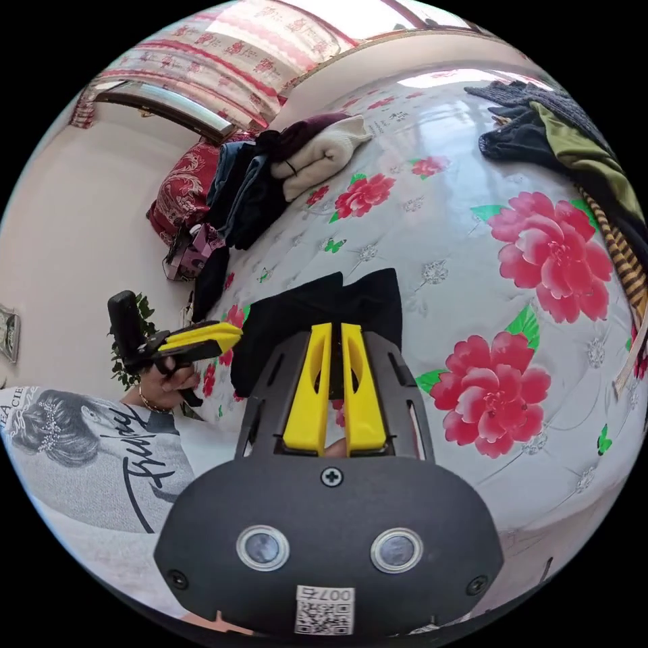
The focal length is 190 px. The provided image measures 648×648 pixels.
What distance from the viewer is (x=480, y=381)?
6.94 inches

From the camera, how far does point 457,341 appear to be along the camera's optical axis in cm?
20.7

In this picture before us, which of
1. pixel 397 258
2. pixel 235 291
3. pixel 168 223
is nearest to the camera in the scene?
pixel 397 258

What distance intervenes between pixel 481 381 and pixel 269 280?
56.6 centimetres

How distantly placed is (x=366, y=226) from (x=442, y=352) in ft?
0.97

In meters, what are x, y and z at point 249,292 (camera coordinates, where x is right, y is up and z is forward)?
(-0.258, 0.133, 0.636)

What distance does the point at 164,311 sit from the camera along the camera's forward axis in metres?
1.16

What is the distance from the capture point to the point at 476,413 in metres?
0.17

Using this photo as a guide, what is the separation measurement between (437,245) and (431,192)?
0.14 m

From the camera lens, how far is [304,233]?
51.4 centimetres

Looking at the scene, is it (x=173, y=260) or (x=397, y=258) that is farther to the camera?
(x=173, y=260)

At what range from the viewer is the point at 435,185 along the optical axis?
272 millimetres

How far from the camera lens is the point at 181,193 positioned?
0.80 meters

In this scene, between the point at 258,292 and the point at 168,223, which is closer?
the point at 258,292

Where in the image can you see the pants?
(324,317)

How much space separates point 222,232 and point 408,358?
0.83m

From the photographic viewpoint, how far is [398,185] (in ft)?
1.09

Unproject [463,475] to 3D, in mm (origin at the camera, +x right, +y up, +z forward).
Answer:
(173, -178, 150)
